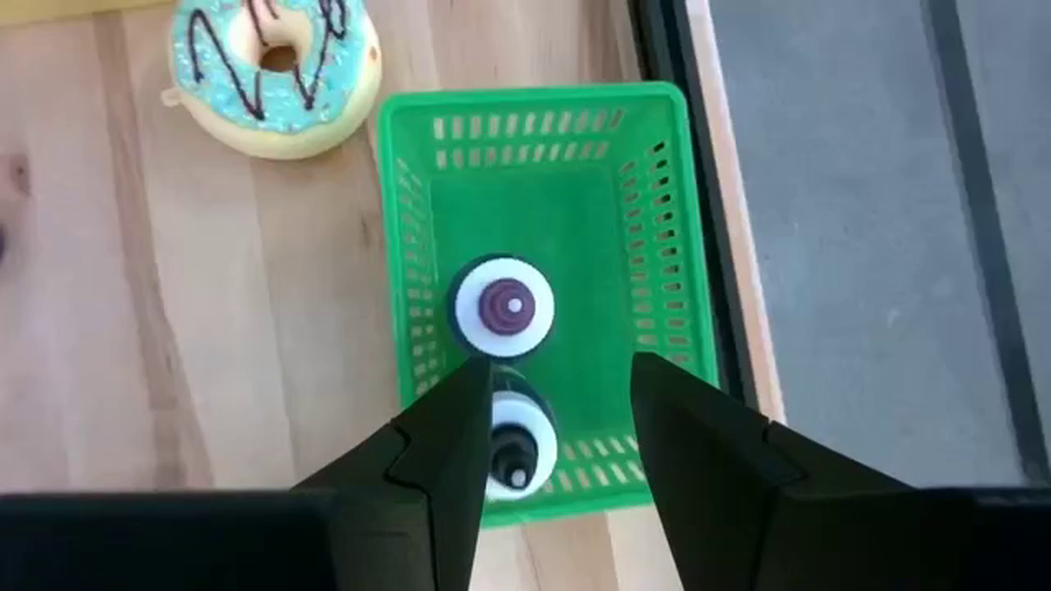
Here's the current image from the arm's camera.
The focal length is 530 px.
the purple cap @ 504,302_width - 0.6 in
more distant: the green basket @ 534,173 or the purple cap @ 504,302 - The green basket
